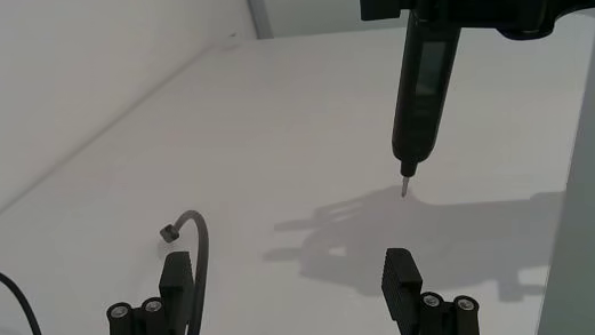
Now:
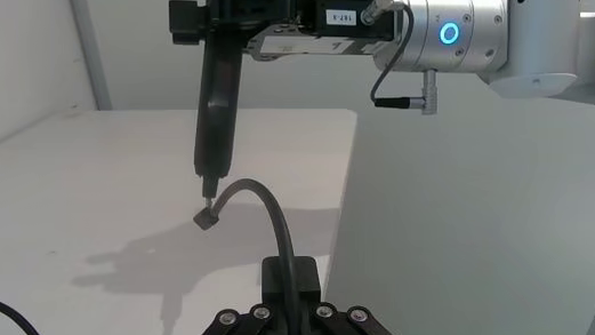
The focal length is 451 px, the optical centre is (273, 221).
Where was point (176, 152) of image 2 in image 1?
[341, 89]
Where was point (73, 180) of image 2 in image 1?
[228, 131]
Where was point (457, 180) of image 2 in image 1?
out of view
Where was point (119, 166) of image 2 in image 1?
[276, 111]
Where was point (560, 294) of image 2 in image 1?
out of view
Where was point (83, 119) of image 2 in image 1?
[242, 51]
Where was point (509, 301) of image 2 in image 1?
out of view
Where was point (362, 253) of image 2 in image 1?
[581, 196]
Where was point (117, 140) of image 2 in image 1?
[275, 75]
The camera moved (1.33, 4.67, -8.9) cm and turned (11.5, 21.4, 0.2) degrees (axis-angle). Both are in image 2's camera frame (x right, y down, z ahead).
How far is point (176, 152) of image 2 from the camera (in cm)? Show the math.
Match in image 1: (341, 89)
Lens distortion: small
Corrected for the turn = (341, 89) rotated by (-11.5, -21.4, -0.2) degrees = (170, 183)
Parallax in y = 183 - 152 = 31 px
Pixels from centre = 183 - 221 = -38 px
Depth = (focal length * move down - pixels from centre * move ahead) / parallax = (451 * 4.67 - (-38) * (-8.9)) / 31 = (2106.17 - 338.2) / 31 = 1767.97 / 31 = 57.0 cm
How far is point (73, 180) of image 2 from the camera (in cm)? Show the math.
Match in image 1: (228, 131)
Lens distortion: small
Corrected for the turn = (228, 131) rotated by (-11.5, -21.4, -0.2) degrees = (45, 219)
Parallax in y = 219 - 180 = 39 px
Pixels from centre = 219 - 221 = -2 px
Depth = (focal length * move down - pixels from centre * move ahead) / parallax = (451 * 4.67 - (-2) * (-8.9)) / 39 = (2106.17 - 17.8) / 39 = 2088.37 / 39 = 53.5 cm
